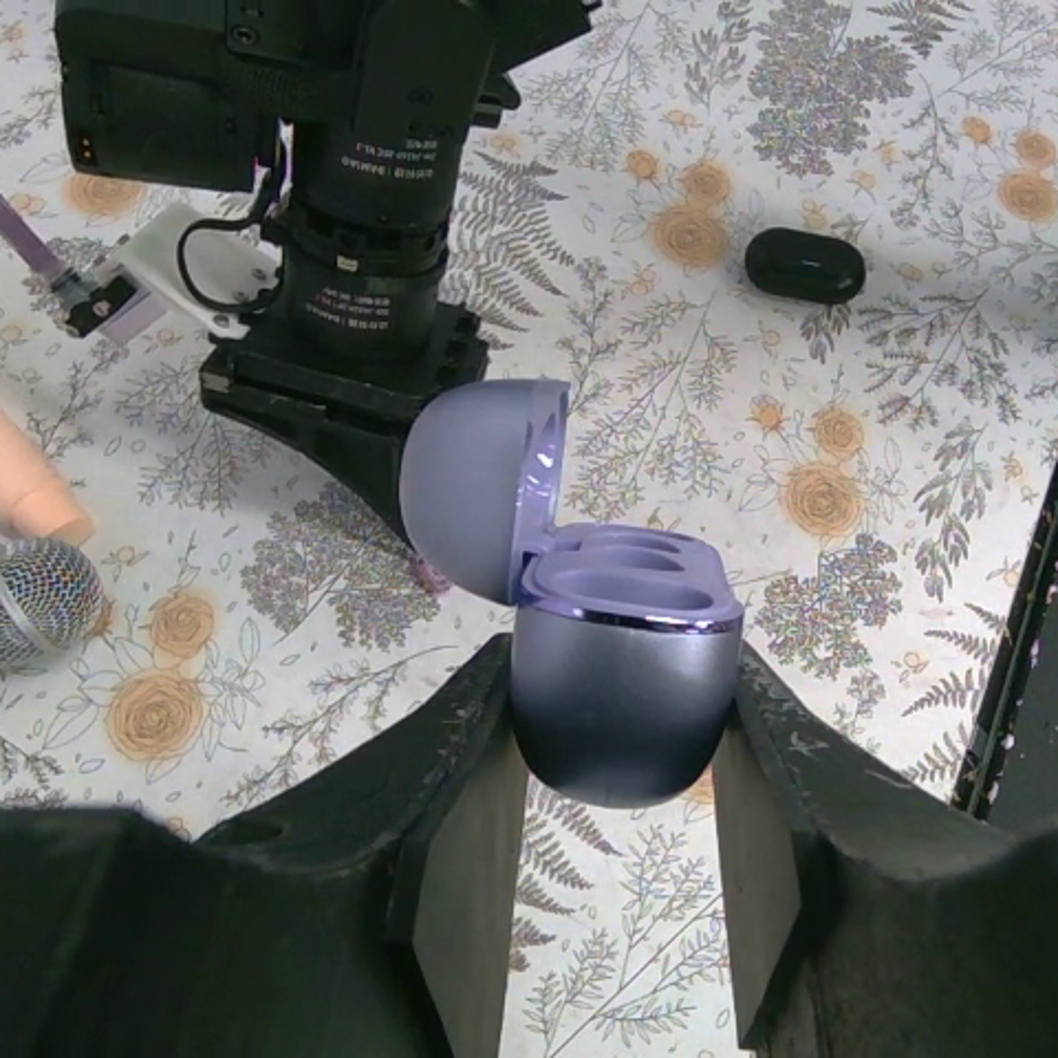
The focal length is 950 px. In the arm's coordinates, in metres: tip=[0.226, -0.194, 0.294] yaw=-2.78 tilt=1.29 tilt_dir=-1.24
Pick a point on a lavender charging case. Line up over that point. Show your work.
Lavender charging case: pixel (631, 611)
Where the gripper would land: (618, 658)
Offset right in the image ~ -0.003 m
Offset up in the image ~ -0.008 m, ignoring height (the point only appears above the landing spot because of the viewpoint)
Image right, in the arm's axes = (cos(yaw), sin(yaw)) = (cos(-2.78), sin(-2.78)) = (-0.935, -0.354)
Image up, in the arm's axes = (-sin(yaw), cos(yaw)) = (0.354, -0.935)
Move = offset right * image right + offset up * image up = -0.003 * (-0.935, -0.354) + (-0.008) * (0.354, -0.935) = (0.000, 0.009) m
Goal = tip + move = (0.226, -0.194) + (0.000, 0.009) = (0.226, -0.185) m
Distance to move = sqrt(0.000**2 + 0.009**2) = 0.009 m
Lined up to begin with (within 0.02 m)? 0.009 < 0.02, so yes
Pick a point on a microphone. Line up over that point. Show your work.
Microphone: pixel (20, 605)
Where the gripper would land: (618, 658)
Offset right in the image ~ -0.214 m
Offset up in the image ~ 0.082 m
Image right, in the arm's axes = (cos(yaw), sin(yaw)) = (cos(-2.78), sin(-2.78)) = (-0.935, -0.354)
Image up, in the arm's axes = (-sin(yaw), cos(yaw)) = (0.354, -0.935)
Move = offset right * image right + offset up * image up = -0.214 * (-0.935, -0.354) + 0.082 * (0.354, -0.935) = (0.229, -0.001) m
Goal = tip + move = (0.226, -0.194) + (0.229, -0.001) = (0.455, -0.195) m
Distance to move = sqrt(0.229**2 + (-0.001)**2) = 0.229 m
Lined up to begin with (within 0.02 m)? 0.229 >= 0.02, so no
